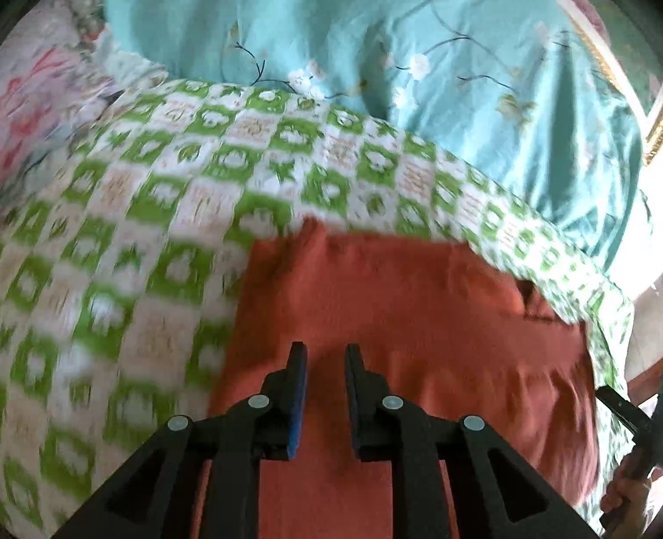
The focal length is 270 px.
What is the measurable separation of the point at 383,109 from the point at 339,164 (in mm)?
100

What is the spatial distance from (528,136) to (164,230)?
40.3 cm

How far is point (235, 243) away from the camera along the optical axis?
173mm

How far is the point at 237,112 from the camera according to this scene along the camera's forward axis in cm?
21.5

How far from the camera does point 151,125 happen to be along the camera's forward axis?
0.183 metres

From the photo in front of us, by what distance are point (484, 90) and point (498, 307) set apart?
236 mm

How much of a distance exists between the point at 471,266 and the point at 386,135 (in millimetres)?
155

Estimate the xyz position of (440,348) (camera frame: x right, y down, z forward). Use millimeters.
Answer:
(81, 58, 183)

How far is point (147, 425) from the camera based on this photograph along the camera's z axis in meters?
0.101

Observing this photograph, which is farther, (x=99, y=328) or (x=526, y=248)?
(x=526, y=248)

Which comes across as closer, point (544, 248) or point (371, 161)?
point (371, 161)

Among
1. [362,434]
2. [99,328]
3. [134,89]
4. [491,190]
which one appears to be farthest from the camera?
[491,190]

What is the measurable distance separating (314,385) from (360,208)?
143mm

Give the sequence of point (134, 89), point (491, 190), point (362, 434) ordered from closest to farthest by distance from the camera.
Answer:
point (362, 434) → point (134, 89) → point (491, 190)

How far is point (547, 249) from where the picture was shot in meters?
0.320

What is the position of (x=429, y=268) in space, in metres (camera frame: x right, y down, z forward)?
(0.079, -0.001, 0.209)

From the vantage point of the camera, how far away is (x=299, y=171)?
0.210 meters

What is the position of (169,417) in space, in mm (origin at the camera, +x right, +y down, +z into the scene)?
(-87, 79, 109)

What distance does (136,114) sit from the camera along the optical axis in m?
0.177

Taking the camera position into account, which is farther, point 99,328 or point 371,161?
point 371,161

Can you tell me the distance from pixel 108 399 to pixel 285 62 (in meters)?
0.317

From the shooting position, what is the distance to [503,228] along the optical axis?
294mm

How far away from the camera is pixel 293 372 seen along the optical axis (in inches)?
3.61
